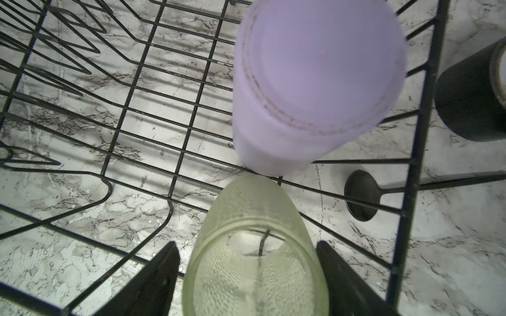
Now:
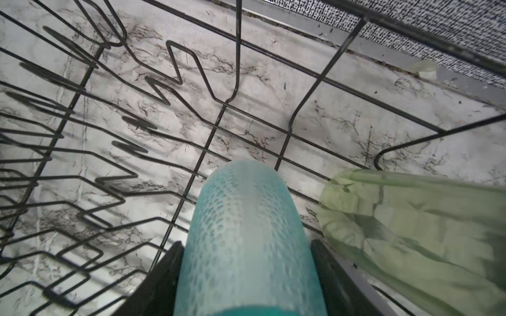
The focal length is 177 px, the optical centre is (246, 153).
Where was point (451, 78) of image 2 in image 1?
out of view
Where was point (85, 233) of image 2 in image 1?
[68, 120]
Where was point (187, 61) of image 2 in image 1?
out of view
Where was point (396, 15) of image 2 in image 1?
out of view
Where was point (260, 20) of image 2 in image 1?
out of view
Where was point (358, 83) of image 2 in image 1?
out of view
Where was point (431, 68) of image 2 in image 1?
out of view
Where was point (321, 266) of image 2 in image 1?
on the gripper
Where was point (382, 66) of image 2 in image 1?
out of view
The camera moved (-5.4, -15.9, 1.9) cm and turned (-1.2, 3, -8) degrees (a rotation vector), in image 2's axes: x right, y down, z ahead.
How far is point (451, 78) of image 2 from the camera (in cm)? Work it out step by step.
Match in image 1: out of view, so can't triangulate
Depth by eye ≈ 23.0 cm
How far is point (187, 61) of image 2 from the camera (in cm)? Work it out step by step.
Match in image 1: out of view, so can't triangulate
Depth by eye ≈ 21.7 cm
